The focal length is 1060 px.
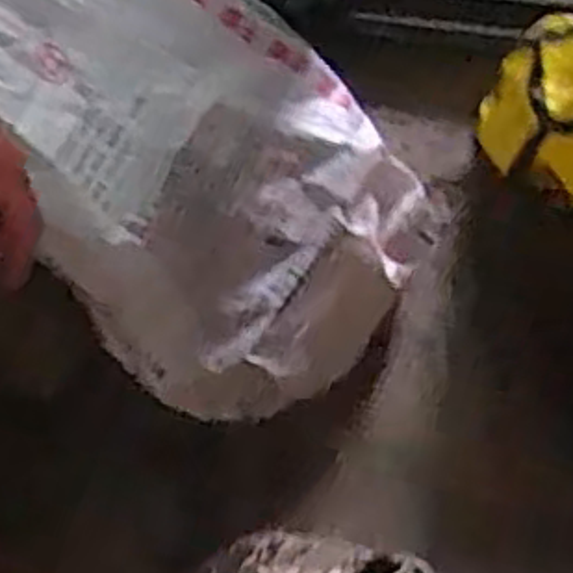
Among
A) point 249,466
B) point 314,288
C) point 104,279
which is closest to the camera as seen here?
point 104,279

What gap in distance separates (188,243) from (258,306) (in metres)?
0.10

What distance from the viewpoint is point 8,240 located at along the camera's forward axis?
0.49 metres

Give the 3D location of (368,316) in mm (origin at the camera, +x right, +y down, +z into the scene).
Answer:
(88, 31, 1147)

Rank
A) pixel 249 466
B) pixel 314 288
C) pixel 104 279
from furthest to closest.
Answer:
pixel 249 466
pixel 314 288
pixel 104 279

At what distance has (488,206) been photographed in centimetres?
127.0

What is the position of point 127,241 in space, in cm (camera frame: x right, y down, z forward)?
(-15.0, -4.2, 99.4)

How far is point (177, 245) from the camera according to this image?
1.02 metres

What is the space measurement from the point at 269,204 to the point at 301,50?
0.579 ft

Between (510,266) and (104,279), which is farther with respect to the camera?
(510,266)

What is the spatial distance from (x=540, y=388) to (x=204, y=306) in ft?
1.51

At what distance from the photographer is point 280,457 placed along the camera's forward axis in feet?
4.03

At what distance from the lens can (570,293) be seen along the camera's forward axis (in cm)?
126.4

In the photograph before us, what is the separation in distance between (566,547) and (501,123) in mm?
495

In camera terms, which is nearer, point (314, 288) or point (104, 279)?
point (104, 279)

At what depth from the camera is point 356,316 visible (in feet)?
3.71

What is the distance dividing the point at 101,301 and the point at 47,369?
190 millimetres

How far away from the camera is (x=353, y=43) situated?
4.152ft

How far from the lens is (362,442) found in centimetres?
126.4

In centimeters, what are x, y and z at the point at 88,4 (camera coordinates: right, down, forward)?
(-20.1, -28.6, 105.1)

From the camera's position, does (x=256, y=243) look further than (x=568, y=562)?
No

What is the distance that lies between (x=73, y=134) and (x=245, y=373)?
11.52 inches

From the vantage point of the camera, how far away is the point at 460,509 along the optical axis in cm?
127.0
